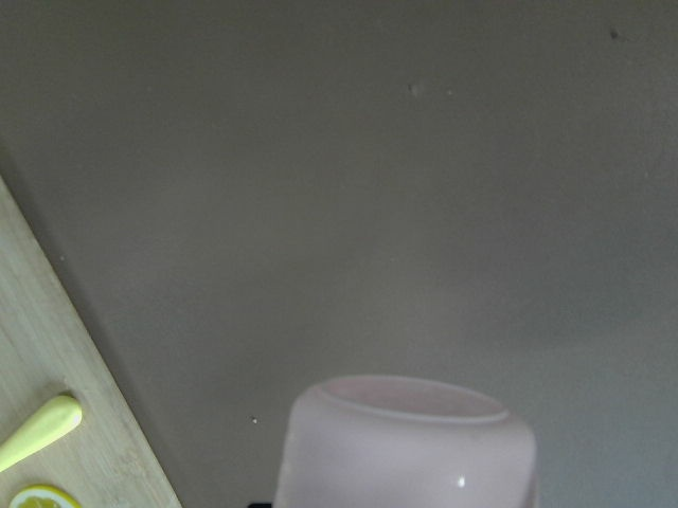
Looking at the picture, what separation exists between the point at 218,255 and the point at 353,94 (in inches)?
4.59

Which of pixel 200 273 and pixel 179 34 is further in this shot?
pixel 200 273

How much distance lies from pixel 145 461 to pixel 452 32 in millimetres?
306

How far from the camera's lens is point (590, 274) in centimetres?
25.3

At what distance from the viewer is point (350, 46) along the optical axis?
0.244 m

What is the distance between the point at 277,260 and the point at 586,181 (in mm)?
166

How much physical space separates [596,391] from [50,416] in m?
0.318

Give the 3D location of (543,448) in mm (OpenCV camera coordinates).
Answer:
(116, 112, 279)

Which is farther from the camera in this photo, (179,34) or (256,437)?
(256,437)

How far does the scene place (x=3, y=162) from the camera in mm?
288

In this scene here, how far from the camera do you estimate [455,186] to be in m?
0.253

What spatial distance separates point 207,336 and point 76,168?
12.3cm

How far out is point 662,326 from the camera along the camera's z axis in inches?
9.99

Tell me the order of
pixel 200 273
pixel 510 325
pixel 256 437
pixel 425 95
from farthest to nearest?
pixel 256 437 > pixel 200 273 > pixel 510 325 > pixel 425 95

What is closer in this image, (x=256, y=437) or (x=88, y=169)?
(x=88, y=169)

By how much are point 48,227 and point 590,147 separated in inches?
11.99

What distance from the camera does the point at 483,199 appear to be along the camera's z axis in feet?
0.827

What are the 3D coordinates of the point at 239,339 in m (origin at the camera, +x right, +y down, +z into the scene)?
(-0.060, 0.052, 0.292)

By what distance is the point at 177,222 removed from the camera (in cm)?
28.0

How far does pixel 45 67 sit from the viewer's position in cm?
27.0

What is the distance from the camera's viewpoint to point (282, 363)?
292mm

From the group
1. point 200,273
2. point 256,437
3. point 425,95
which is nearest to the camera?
point 425,95

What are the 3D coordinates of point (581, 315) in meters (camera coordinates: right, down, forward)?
(0.127, 0.034, 0.259)
